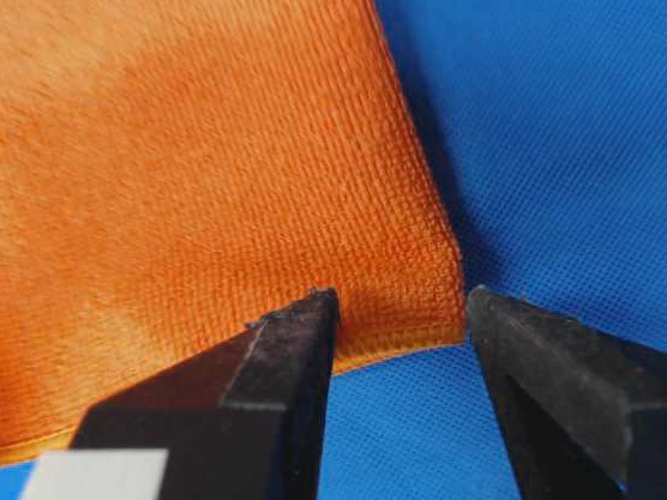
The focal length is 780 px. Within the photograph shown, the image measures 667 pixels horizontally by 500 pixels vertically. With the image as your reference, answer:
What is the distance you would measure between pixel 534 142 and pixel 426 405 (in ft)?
0.213

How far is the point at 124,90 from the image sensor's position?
18.4 centimetres

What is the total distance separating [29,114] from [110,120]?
0.021m

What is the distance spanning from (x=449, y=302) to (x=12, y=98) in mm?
115

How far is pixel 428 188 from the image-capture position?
18.0 cm

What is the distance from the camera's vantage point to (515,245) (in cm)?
17.8

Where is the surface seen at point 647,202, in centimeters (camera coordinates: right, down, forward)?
(7.0, -1.1, 17.3)

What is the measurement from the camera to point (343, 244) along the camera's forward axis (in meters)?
0.181

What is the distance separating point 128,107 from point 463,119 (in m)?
0.078

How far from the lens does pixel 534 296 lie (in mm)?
178

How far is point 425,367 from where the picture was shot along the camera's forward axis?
180 millimetres

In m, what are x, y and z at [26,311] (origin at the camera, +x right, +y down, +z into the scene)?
(-0.075, 0.015, 0.190)

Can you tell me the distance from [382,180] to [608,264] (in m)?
0.054

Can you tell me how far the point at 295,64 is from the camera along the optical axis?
0.177 meters

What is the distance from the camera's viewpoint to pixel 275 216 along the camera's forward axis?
0.184 meters

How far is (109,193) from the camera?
7.24 inches

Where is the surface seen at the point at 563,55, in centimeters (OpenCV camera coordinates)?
(5.1, -4.3, 17.5)

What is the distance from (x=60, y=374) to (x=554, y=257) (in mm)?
120
